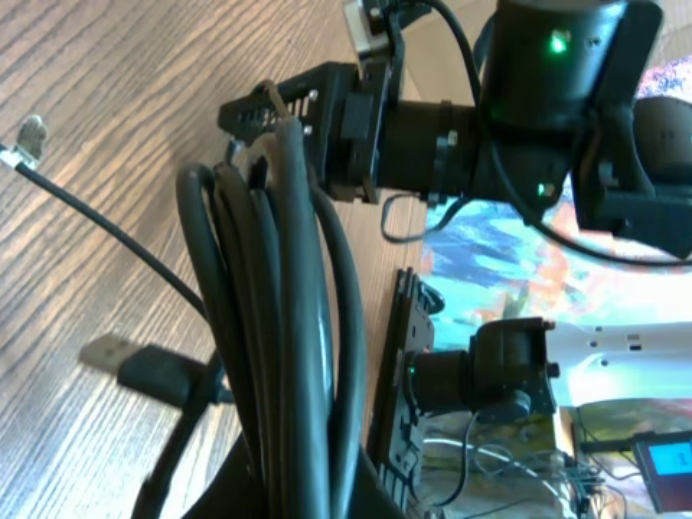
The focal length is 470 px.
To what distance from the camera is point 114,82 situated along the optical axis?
0.29 meters

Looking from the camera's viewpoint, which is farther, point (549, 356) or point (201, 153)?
point (549, 356)

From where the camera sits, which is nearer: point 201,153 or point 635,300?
point 201,153

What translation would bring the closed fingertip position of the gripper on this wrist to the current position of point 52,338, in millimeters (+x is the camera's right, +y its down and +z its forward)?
(-140, 6, 130)

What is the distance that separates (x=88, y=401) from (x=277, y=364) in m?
0.22

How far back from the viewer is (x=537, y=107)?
24.6 cm

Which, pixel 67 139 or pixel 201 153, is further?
pixel 201 153

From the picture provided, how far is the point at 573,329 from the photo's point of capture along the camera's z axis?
0.44 metres

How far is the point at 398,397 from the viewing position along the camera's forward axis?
1.577 feet

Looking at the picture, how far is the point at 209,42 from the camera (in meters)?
0.38

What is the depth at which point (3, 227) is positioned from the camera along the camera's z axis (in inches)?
8.48

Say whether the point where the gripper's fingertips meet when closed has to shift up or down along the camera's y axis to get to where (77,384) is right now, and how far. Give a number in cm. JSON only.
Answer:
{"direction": "down", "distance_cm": 3.1}

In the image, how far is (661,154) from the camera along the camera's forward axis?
0.26 meters

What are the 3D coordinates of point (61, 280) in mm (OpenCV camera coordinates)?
(-150, 11, 235)

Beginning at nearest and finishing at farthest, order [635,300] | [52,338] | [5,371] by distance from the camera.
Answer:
[5,371]
[52,338]
[635,300]

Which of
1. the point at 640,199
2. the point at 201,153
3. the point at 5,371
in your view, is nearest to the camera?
the point at 5,371

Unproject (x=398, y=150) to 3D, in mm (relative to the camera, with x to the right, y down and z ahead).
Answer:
(30, -64, 280)

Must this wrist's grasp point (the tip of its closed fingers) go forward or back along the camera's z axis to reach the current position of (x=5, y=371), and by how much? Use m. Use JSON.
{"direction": "forward", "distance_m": 0.109}

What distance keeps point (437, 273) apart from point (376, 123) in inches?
38.60

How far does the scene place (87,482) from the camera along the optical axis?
226 mm

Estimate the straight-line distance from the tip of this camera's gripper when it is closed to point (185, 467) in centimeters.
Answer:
22.5

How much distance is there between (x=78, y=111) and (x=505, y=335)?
0.40 m

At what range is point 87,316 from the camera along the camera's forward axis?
24.4cm

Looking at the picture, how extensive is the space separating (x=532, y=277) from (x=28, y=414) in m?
1.11

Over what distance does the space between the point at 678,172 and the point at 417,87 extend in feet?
2.19

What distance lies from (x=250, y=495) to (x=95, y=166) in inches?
10.29

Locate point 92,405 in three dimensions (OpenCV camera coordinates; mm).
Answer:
(-134, 78, 237)
